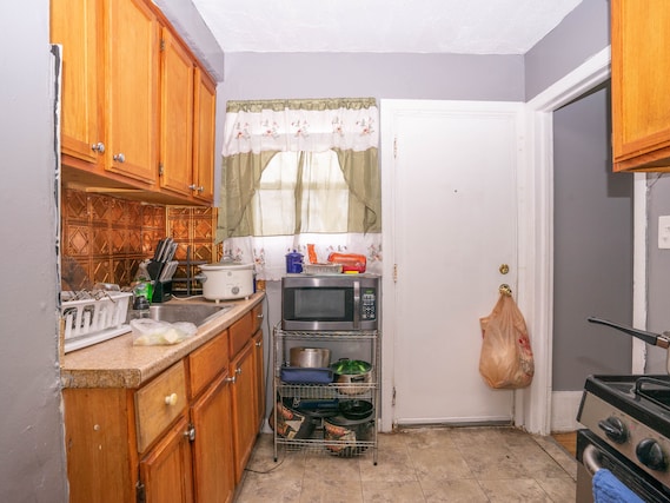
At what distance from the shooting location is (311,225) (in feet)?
7.96

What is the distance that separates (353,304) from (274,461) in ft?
3.16

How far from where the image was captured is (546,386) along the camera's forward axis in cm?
241

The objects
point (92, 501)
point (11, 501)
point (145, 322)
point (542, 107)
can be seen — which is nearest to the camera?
point (11, 501)

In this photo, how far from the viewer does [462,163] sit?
8.11 ft

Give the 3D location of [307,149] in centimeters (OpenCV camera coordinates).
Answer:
(-16, -62, 240)

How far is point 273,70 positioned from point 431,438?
245cm

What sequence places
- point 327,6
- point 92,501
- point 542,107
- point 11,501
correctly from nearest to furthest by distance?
point 11,501
point 92,501
point 327,6
point 542,107

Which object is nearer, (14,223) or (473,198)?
(14,223)

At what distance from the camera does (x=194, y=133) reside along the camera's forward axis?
212 cm

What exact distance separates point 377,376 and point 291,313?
0.62m

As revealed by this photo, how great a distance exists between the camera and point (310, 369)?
214cm

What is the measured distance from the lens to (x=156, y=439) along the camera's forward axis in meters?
1.09

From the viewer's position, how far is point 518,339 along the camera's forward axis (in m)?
2.36

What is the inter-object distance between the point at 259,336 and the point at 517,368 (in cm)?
153

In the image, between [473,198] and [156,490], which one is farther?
[473,198]

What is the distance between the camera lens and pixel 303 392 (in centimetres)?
224

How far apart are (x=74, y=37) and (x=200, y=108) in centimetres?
102

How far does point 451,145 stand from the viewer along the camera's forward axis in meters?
2.47

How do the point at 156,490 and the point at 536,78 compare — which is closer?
the point at 156,490

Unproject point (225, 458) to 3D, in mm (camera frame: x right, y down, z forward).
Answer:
(-453, 857, 1641)

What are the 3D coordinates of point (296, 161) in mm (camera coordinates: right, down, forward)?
(-236, -543, 2408)

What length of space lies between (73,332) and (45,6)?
2.79 feet
